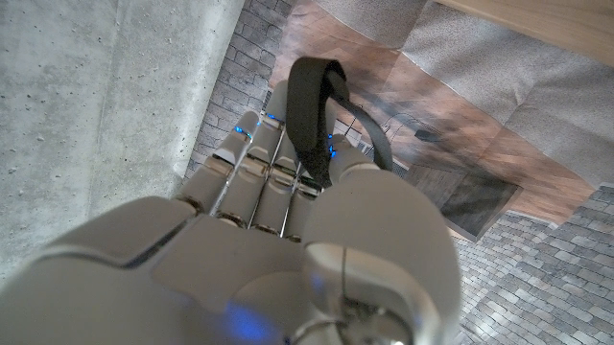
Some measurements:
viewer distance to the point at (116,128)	0.398 m
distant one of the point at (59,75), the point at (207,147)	the point at (207,147)
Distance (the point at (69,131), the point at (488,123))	0.704 m
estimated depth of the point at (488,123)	0.381 m
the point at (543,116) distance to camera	0.358 m
